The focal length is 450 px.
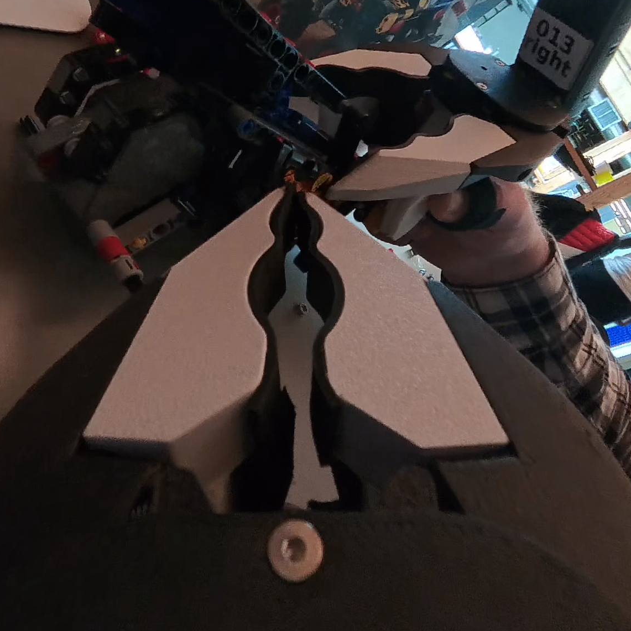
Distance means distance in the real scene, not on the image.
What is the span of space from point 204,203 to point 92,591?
0.408ft

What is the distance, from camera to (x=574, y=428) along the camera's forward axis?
0.07 meters

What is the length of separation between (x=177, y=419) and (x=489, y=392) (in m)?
0.05

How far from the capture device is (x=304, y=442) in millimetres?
220

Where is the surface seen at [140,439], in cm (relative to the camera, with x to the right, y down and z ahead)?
(-2.5, 1.7, 6.7)

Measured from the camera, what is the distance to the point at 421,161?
0.574 ft

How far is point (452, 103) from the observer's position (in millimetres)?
227

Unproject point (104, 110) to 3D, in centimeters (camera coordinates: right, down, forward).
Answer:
(-5.8, -5.7, 11.3)

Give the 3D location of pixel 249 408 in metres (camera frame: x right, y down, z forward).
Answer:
(-0.010, 0.014, 0.072)

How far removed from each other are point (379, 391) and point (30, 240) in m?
0.13

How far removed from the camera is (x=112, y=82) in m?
0.12

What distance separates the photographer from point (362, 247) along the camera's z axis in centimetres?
10.4

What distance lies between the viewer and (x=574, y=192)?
3.66 metres

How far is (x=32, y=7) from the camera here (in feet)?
0.56

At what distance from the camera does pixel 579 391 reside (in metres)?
0.35
